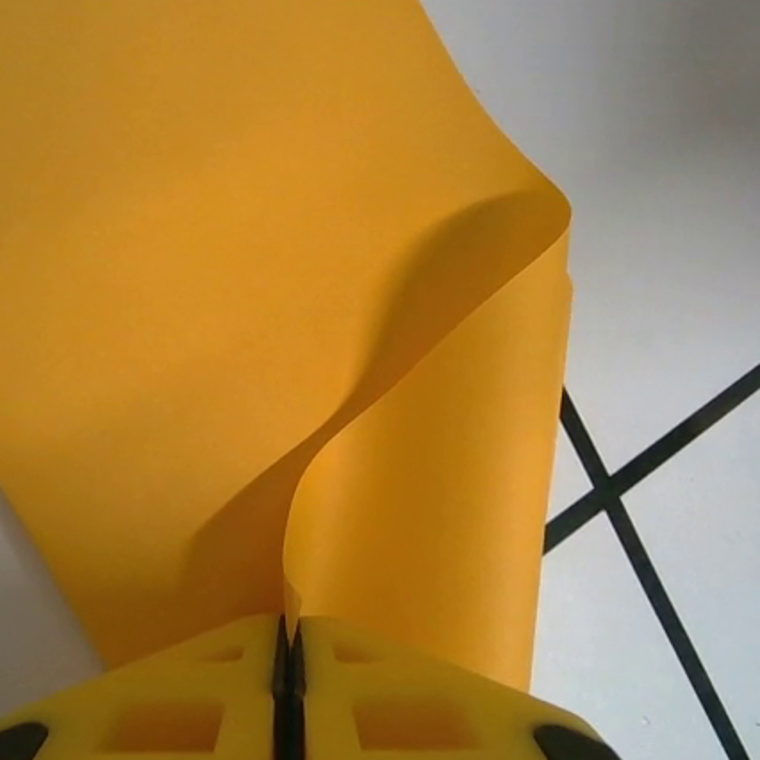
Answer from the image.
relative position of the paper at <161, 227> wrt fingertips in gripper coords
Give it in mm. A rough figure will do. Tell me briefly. Move the gripper 18 millimetres left, 50 millimetres up and 27 millimetres forward.
